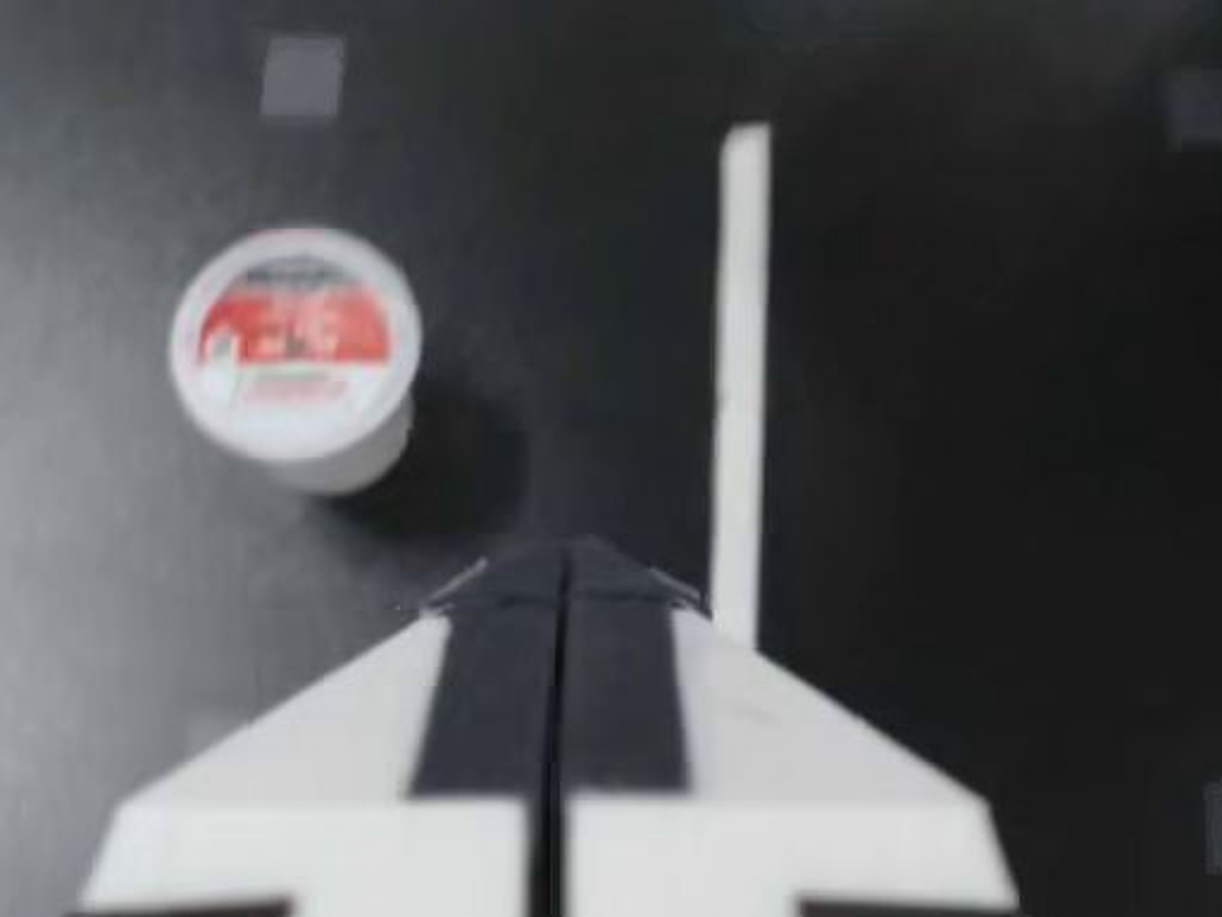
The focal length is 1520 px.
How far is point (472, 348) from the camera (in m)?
0.35
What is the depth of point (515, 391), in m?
0.34
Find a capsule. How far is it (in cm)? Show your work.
Location: (296, 353)
Edge pixels: (274, 477), (312, 230)
Size in pixels = sqrt((312 - 274)**2 + (477 - 230)**2) = 250 px
Physical size ~ 5.1 cm
Depth = focal length * physical size / size in pixels = 1520 * 5.1 / 250 = 31.0 cm
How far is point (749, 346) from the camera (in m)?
0.34
